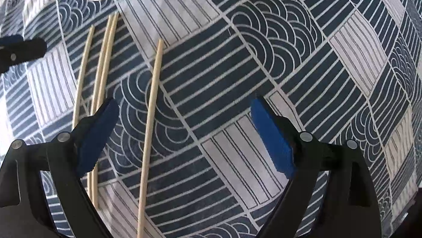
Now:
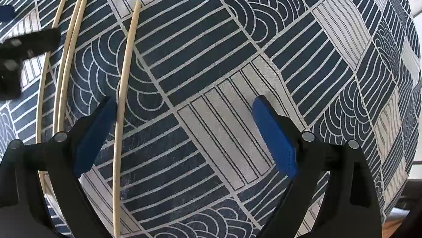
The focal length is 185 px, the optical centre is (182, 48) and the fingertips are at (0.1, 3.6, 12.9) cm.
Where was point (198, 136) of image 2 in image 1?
[218, 164]
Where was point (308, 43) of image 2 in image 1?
[323, 75]
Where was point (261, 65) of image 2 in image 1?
[278, 100]
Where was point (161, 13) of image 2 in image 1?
[186, 53]
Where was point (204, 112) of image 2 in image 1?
[224, 144]
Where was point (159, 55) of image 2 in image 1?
[185, 94]
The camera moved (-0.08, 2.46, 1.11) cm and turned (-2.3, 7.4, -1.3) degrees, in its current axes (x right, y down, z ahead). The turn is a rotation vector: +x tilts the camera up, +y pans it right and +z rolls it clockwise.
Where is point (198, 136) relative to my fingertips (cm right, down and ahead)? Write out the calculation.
Same point in image 1: (218, 164)
Lens distortion: too large to triangulate
Depth ≈ 11.1 cm
Right of the camera ≈ 1.1 cm
Down from the camera ≈ 5.7 cm
Offset = (right, down, depth) - fingertips = (1.1, 5.7, 11.1) - (0.1, 3.6, 12.9) = (1.0, 2.1, -1.8) cm
Between the fingers? maybe
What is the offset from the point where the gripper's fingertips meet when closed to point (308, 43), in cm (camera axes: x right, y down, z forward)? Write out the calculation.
Same point in image 1: (323, 75)
Lens distortion: too large to triangulate
Depth ≈ 12.8 cm
Right of the camera ≈ 10.5 cm
Down from the camera ≈ -0.4 cm
Offset = (right, down, depth) - fingertips = (10.5, -0.4, 12.8) - (0.1, 3.6, 12.9) = (10.4, -4.0, -0.1) cm
Between the fingers? no
